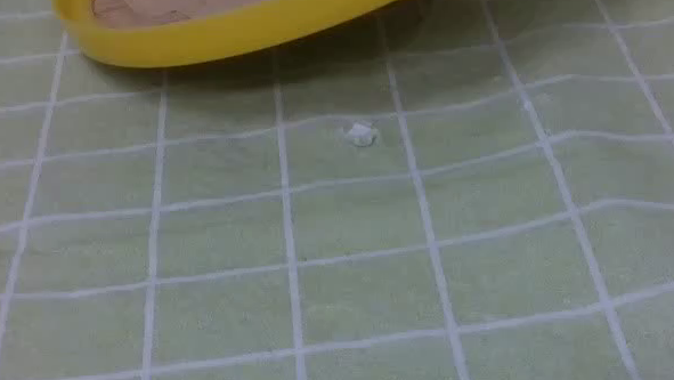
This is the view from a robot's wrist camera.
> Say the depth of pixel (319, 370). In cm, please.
30.4 centimetres.
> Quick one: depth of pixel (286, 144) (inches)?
15.6 inches.
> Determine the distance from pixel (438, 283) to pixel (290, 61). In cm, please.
15.1 centimetres.
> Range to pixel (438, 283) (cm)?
32.8 centimetres.
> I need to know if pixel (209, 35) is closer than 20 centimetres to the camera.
Nope.
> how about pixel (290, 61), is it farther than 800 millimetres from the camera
Nope.
